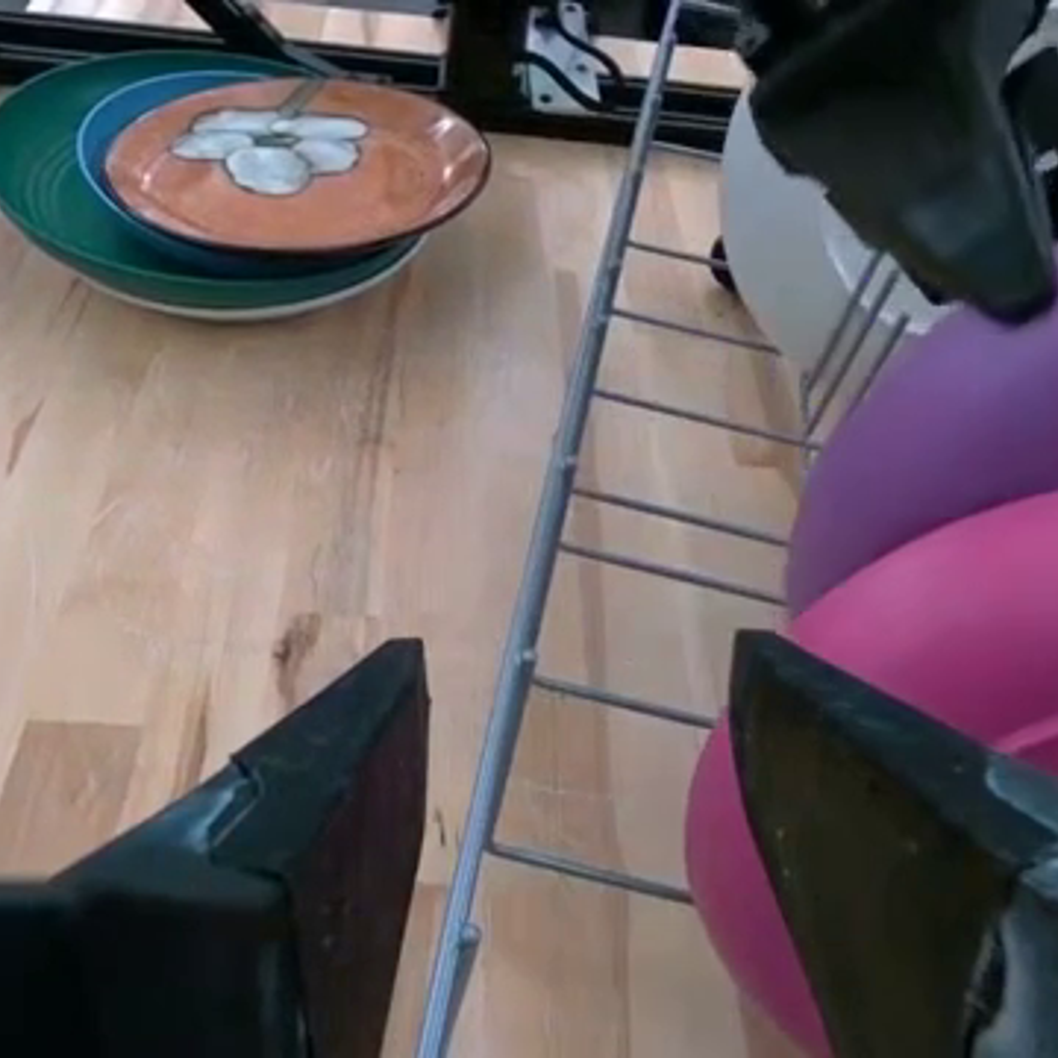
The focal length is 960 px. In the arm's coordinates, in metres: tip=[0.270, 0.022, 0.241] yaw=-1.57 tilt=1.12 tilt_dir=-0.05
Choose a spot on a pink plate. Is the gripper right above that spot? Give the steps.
Pink plate: at (1024, 706)
Where the gripper would land: below the picture
Error right in the picture ≈ 0.100 m
Error up in the picture ≈ 0.042 m
Picture right, in the arm's axes = (cos(yaw), sin(yaw)) = (cos(-1.57), sin(-1.57)) = (0.001, -1.000)
Picture up, in the arm's axes = (-sin(yaw), cos(yaw)) = (1.000, 0.001)
Move = error right · picture right + error up · picture up = 0.100 · (0.001, -1.000) + 0.042 · (1.000, 0.001) = (0.042, -0.100) m
Target = tip + move = (0.270, 0.022) + (0.042, -0.100) = (0.312, -0.078) m
Length of the move = √(0.042² + (-0.100)²) = 0.108 m
Lined up (within 0.02 m)? 0.108 ≥ 0.02, so no
